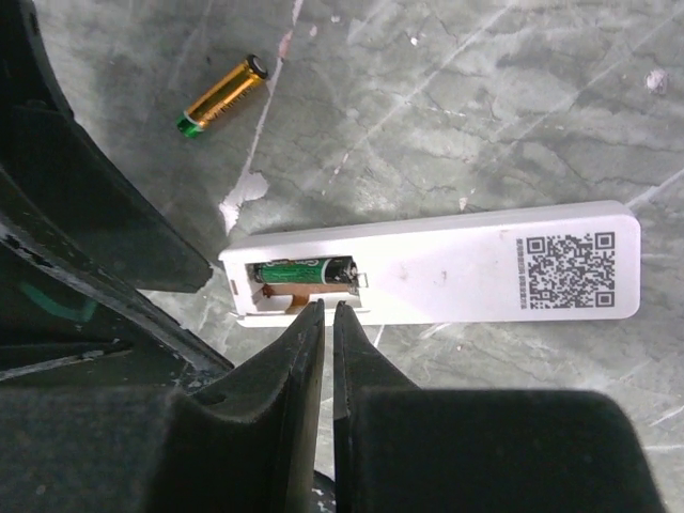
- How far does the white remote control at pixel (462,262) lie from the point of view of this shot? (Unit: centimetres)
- I'd say 16 cm.
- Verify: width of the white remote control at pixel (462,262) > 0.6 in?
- yes
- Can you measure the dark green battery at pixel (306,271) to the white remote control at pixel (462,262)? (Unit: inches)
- Looks like 2 in.
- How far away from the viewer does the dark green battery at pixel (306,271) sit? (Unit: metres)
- Roughly 0.18 m.
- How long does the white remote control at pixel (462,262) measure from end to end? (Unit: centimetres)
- 15 cm, roughly.
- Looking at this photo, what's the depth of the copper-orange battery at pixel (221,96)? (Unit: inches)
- About 7 in.
